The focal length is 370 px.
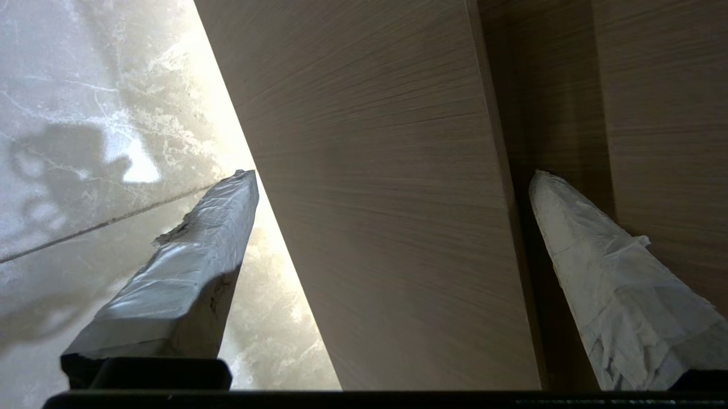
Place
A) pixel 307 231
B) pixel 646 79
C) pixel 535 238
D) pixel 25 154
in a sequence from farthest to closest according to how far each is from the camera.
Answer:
pixel 25 154 > pixel 307 231 > pixel 535 238 > pixel 646 79

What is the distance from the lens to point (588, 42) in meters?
0.100

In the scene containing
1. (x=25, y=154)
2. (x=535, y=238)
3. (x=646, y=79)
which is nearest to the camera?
(x=646, y=79)

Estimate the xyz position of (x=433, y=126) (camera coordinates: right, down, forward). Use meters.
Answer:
(0.024, -0.028, 0.131)

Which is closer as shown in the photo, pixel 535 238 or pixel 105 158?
pixel 535 238

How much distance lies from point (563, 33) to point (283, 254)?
1.676 ft

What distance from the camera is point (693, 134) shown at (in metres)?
0.089

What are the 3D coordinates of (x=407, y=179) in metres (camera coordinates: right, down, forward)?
(0.017, -0.011, 0.152)

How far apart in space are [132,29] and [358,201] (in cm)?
42.8

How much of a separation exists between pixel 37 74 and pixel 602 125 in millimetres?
525

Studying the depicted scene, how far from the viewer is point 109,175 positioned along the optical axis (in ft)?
1.439

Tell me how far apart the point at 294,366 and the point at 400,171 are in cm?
52.9

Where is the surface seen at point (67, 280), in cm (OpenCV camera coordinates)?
(-34.0, 8.5, 42.5)

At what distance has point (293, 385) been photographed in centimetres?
59.6

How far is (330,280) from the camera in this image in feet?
0.843

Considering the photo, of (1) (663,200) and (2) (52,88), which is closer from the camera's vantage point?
(1) (663,200)

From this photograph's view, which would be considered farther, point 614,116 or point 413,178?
point 413,178

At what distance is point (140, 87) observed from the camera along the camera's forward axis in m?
0.450

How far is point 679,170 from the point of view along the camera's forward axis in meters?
0.095

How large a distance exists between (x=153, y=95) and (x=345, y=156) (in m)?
0.392

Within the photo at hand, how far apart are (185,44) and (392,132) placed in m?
0.442

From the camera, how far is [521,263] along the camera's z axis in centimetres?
12.7

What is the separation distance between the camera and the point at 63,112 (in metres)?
0.412
